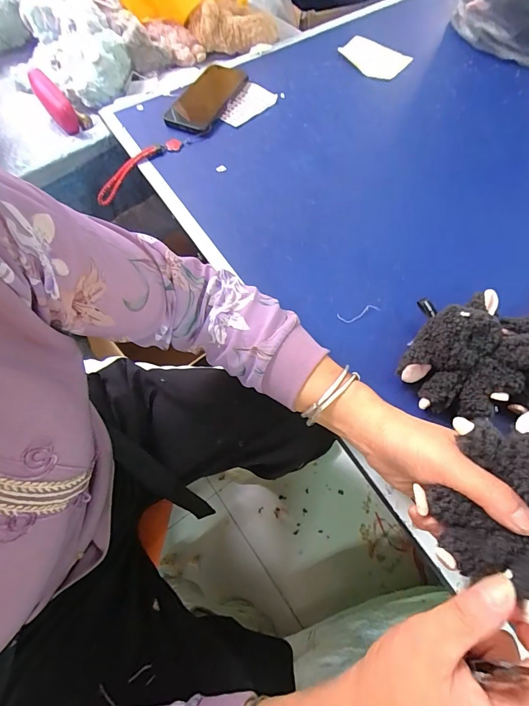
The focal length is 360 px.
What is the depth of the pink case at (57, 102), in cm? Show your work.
Endpoints: (30, 69), (78, 133)
Actual size ≈ 13.3 cm
Size in the image = √((78 − 30)² + (133 − 69)²) = 80 px
Depth = focal length × actual size ÷ size in the image = 360 × 13.3 ÷ 80 = 59.9 cm
